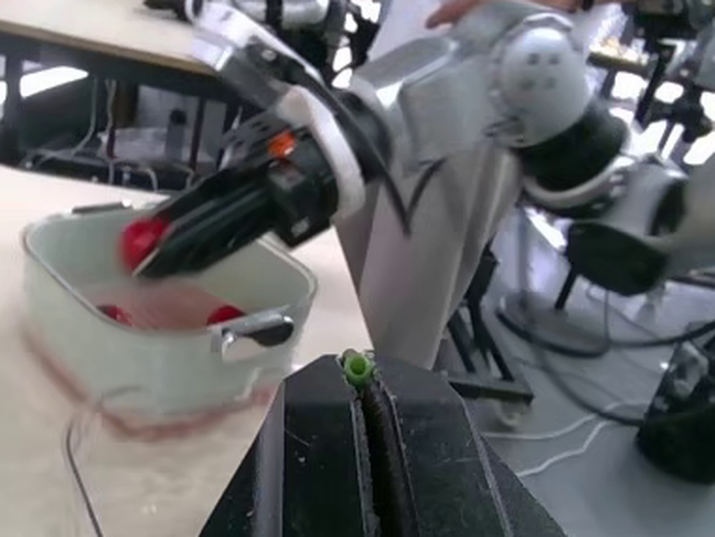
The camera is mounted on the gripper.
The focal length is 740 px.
> Is the small handle @ (254, 328) at less than 30 inches from the camera?
yep
> How far is the point at (317, 87) from me, looking through this camera?
15 inches
> At what distance from the camera does the point at (249, 83) appear?
15 inches
